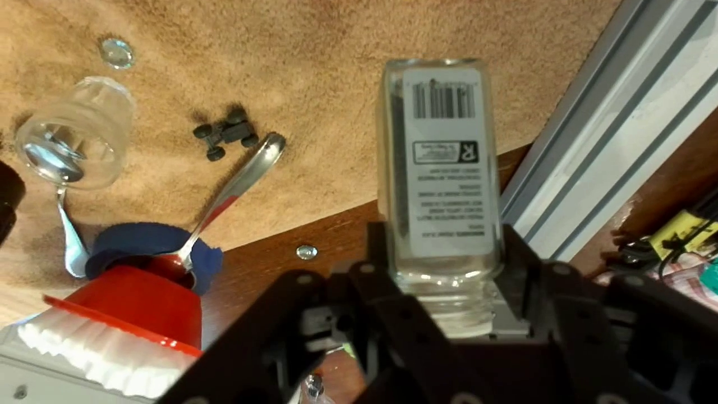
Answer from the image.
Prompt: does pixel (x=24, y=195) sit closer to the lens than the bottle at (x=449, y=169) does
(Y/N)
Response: N.

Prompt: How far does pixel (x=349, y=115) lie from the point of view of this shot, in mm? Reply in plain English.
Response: Pixel (x=349, y=115) has a depth from the camera of 299 mm.

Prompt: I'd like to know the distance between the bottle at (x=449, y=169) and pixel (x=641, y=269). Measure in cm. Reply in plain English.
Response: The distance of the bottle at (x=449, y=169) from pixel (x=641, y=269) is about 47.4 cm.

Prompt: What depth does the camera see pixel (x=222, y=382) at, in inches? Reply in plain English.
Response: The distance from the camera to pixel (x=222, y=382) is 3.2 in.

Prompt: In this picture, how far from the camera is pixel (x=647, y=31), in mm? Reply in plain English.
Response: From where the picture was taken, pixel (x=647, y=31) is about 259 mm away.

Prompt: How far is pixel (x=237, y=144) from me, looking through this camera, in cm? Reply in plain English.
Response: In camera coordinates, pixel (x=237, y=144) has a depth of 31.0 cm.

